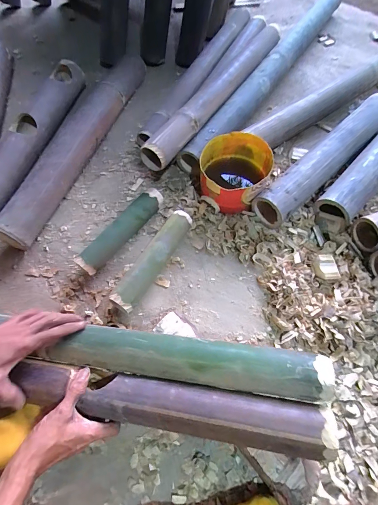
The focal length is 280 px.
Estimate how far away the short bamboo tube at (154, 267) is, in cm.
56.6
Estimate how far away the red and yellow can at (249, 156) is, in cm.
62.7
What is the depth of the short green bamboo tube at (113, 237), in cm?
59.6
